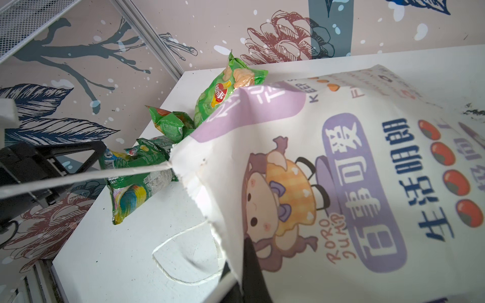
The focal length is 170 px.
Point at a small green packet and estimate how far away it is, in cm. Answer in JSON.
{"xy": [174, 123], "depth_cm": 41.3}
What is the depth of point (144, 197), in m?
0.33
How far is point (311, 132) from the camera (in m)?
0.13
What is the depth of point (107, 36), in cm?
54.2
